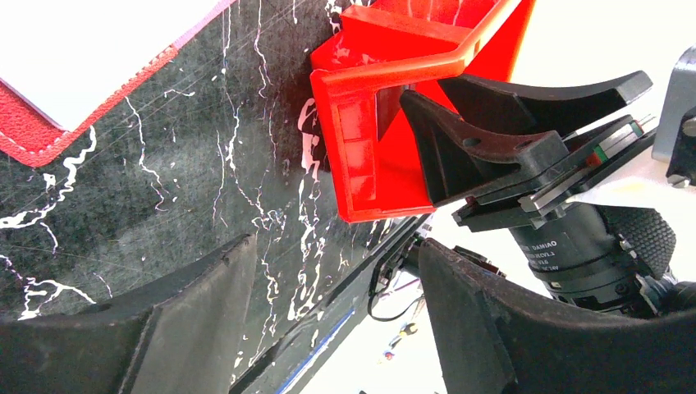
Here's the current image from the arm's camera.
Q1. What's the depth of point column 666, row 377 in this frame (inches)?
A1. Roughly 1.6 in from the viewpoint.

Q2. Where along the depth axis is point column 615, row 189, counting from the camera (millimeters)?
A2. The depth is 145 mm.

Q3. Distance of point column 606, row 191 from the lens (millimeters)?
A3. The camera is 148 mm from point column 606, row 191.

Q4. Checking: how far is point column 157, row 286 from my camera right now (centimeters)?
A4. Looks like 9.1 cm.

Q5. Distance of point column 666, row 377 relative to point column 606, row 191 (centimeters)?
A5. approx 13.3 cm

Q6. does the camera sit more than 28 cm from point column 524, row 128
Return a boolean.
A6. false

